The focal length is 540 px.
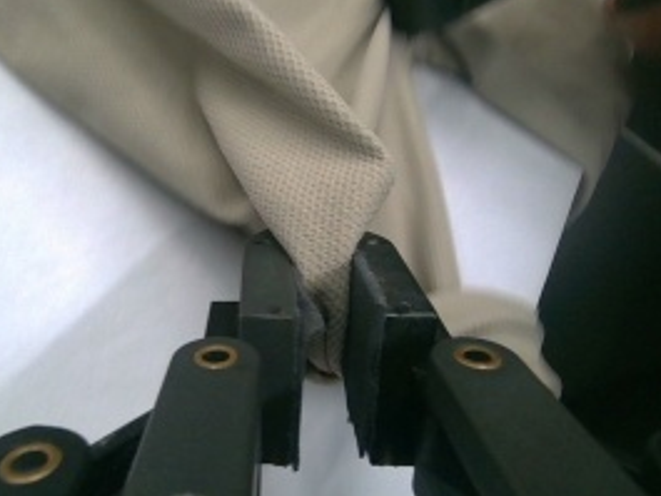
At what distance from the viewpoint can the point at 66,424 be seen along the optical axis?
9.7cm

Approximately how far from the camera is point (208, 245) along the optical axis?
125mm

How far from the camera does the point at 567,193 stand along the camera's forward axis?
0.203 metres

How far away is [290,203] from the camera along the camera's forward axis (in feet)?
0.339

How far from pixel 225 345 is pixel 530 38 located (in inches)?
8.23

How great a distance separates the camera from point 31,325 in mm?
103

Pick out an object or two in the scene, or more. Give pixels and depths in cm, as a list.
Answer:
- beige fabric [315,155]: 11.0 cm

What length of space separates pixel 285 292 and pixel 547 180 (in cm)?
14.4

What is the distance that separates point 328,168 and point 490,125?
11.5 centimetres

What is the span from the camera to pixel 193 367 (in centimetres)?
6.8

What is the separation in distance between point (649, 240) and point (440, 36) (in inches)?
6.57

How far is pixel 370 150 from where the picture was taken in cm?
11.0

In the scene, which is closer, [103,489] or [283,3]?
[103,489]

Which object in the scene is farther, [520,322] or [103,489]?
[520,322]

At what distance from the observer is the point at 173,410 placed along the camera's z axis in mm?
60

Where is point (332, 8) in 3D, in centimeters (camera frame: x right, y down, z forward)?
(0.0, -7.3, 17.0)

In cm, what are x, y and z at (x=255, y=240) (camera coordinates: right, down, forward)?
(-1.5, -0.1, 10.9)

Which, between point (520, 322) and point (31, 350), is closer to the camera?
point (31, 350)
